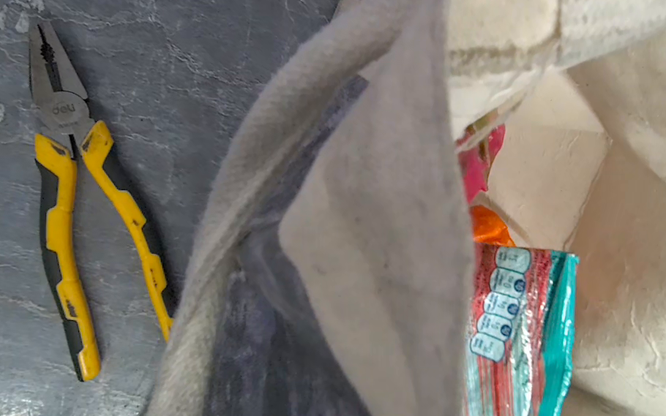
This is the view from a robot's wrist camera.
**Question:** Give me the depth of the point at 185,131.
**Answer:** 31.7 centimeters

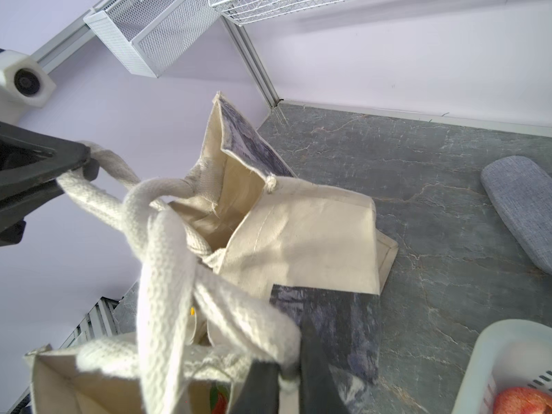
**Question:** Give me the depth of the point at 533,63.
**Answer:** 30.9 centimeters

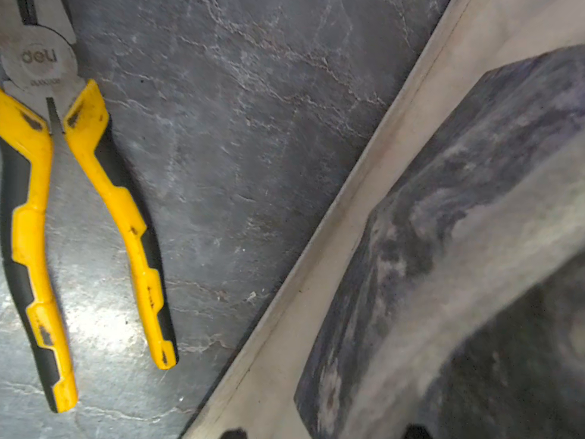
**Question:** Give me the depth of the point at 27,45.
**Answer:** 13.7 centimeters

